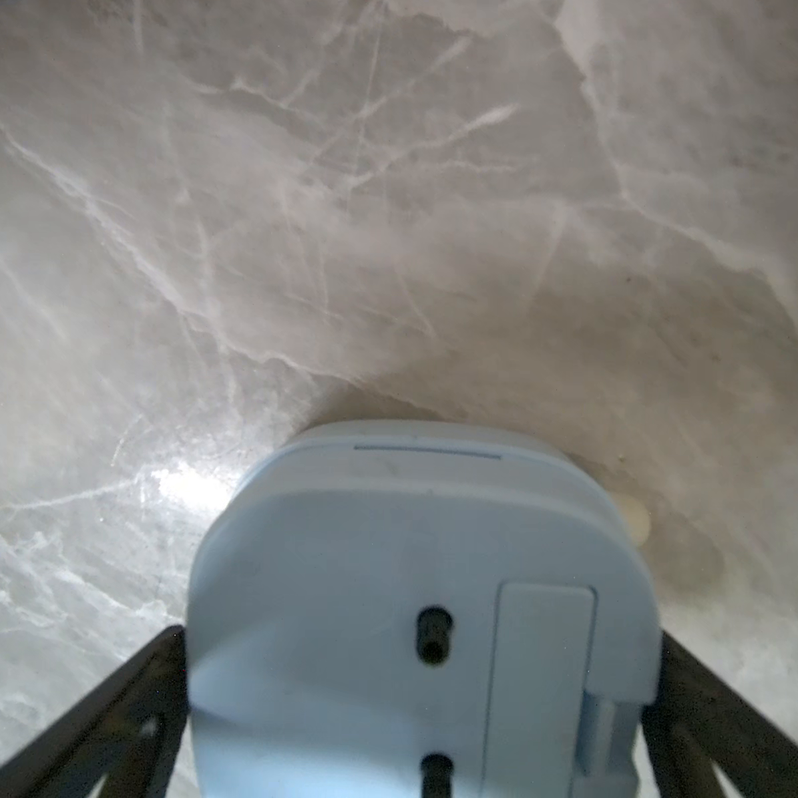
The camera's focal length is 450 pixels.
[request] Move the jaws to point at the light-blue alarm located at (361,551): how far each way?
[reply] 0.4 inches to the left; 1.2 inches up
